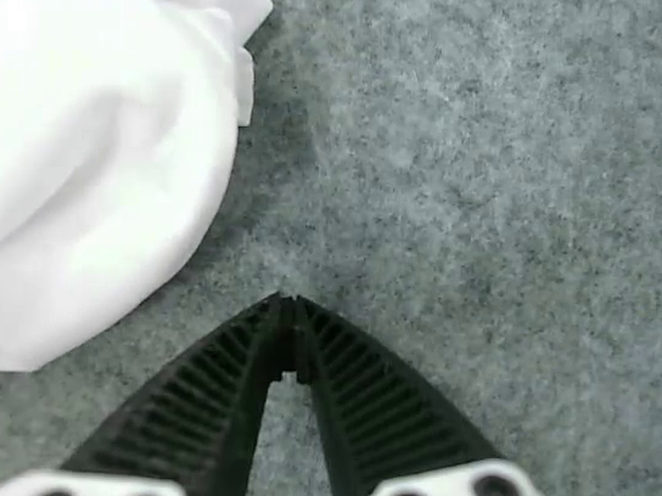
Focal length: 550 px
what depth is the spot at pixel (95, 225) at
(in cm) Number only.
11.5
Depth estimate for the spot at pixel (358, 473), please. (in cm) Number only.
8.1
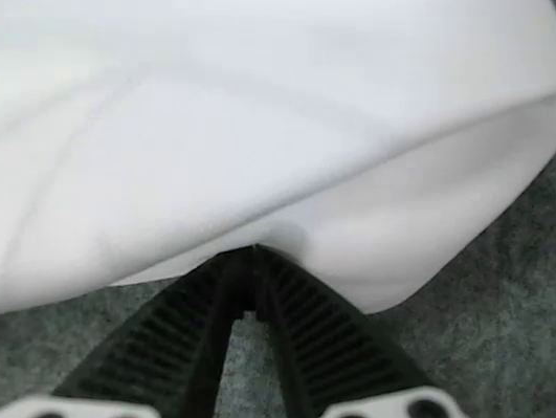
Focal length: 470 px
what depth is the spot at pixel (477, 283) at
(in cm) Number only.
13.6
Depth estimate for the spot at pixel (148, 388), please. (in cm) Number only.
8.2
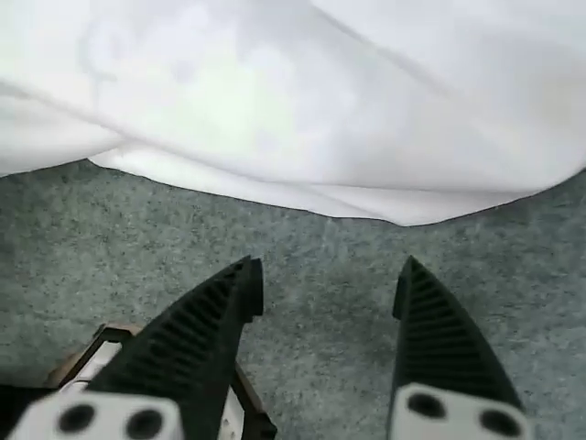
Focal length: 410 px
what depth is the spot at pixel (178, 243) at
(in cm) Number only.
21.9
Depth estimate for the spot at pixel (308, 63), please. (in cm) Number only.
14.9
